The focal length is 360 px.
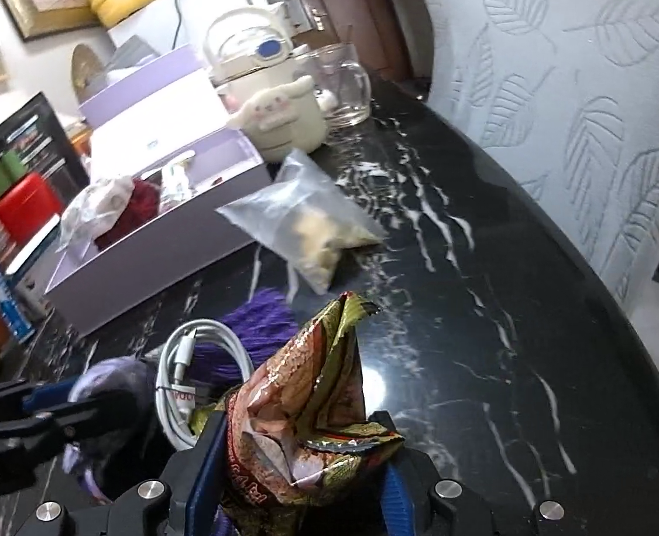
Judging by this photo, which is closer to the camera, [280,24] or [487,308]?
[487,308]

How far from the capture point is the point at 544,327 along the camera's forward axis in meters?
0.15

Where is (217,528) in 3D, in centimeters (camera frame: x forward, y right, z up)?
(12.1, -4.8, -11.1)

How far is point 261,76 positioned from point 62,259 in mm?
276

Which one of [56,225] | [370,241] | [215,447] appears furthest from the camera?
[56,225]

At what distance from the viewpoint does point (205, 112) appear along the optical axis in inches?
18.10

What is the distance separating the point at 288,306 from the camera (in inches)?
8.59

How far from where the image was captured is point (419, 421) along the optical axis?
14.0 cm

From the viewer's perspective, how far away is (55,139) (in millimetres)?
449

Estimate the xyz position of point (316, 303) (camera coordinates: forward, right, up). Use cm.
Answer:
(21.5, -0.8, -2.1)

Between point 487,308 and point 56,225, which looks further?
point 56,225

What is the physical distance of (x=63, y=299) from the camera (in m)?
0.25

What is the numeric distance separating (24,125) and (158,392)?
23.22 inches

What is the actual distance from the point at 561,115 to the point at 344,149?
25.1 centimetres

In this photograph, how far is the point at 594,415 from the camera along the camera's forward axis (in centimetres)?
11.4

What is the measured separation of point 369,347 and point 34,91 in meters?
1.01

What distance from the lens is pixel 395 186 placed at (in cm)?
29.6
